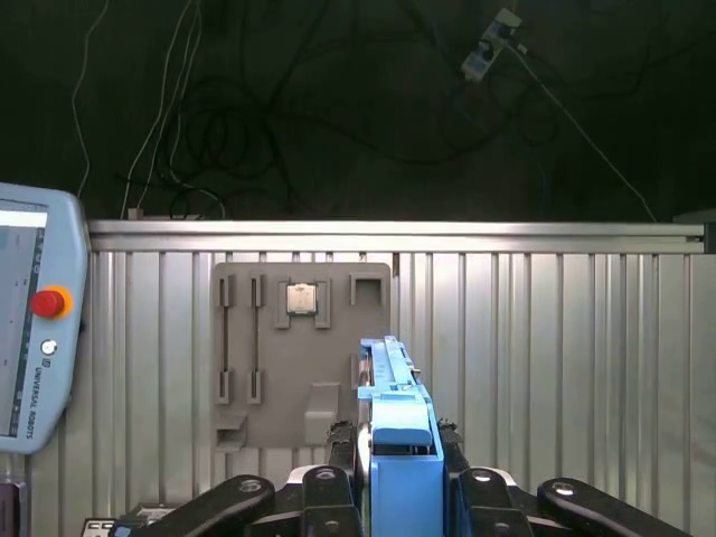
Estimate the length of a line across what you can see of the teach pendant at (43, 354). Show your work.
Real size ~ 28.6 cm
Edge pixels: (43, 188), (43, 445)
Size in the image = 445 - 188 = 257 px
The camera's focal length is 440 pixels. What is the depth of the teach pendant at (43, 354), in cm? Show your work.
Depth = focal length * real size / size in the image = 440 * 28.6 / 257 = 49.0 cm
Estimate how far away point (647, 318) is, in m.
0.538
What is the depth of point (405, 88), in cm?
135.8
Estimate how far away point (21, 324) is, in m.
0.487
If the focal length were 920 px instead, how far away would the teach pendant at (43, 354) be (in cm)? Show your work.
Depth = focal length * real size / size in the image = 920 * 28.6 / 257 = 102.4 cm
